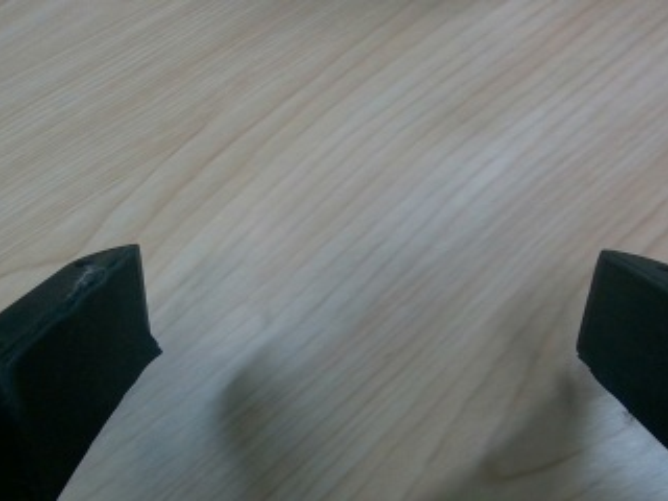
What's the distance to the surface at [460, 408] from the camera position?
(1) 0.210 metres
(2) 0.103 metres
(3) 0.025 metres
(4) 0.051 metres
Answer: 2
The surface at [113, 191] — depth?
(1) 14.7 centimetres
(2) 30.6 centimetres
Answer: 1
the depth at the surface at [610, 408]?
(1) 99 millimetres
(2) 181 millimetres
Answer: 1
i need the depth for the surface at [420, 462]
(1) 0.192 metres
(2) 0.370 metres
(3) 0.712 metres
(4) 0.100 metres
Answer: 4
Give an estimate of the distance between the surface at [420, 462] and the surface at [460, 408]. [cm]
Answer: 1.5 centimetres
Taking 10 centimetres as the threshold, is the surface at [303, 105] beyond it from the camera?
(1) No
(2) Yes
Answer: 2
